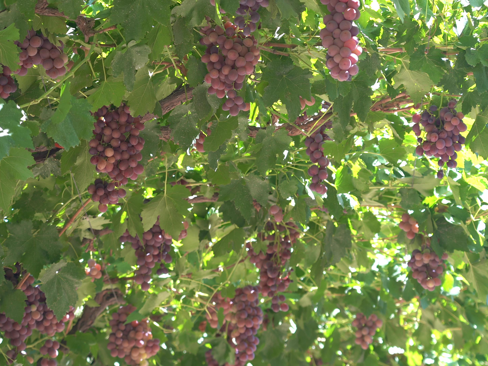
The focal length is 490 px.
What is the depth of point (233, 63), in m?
1.752
